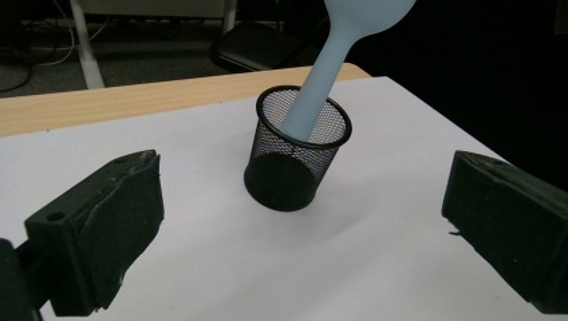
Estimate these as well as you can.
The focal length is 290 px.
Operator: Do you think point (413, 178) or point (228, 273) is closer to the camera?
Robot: point (228, 273)
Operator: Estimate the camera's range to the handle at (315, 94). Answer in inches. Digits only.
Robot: 10
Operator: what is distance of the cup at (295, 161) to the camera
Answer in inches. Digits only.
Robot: 10
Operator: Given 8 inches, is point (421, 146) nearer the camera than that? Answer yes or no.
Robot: no
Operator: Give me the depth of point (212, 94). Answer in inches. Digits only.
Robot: 18
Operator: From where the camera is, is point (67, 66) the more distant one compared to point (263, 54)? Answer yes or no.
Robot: yes
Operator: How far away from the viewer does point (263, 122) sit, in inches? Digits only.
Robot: 10
